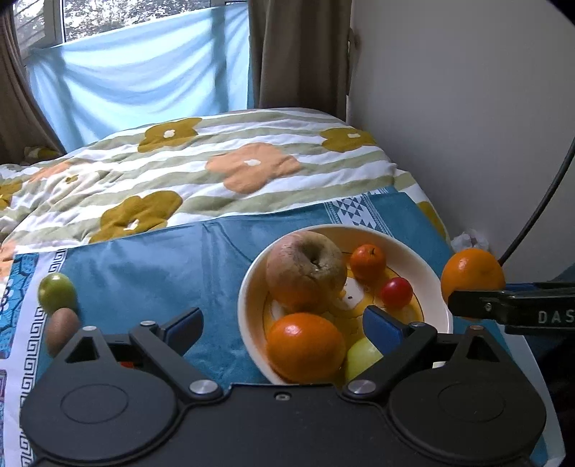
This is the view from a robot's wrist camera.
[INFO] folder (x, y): Can't see any folder
[INFO] pixel of the cream bowl: x=414, y=271
[INFO] pixel of the teal cloth: x=151, y=273
[INFO] the spot at x=331, y=97 farther than the spot at x=260, y=29 by: 29.2cm
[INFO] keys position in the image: No keys in this image
[INFO] the spot at x=146, y=119 ↔ the spot at x=131, y=207 distance: 93.2cm
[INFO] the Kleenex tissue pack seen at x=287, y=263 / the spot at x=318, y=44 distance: Kleenex tissue pack not found
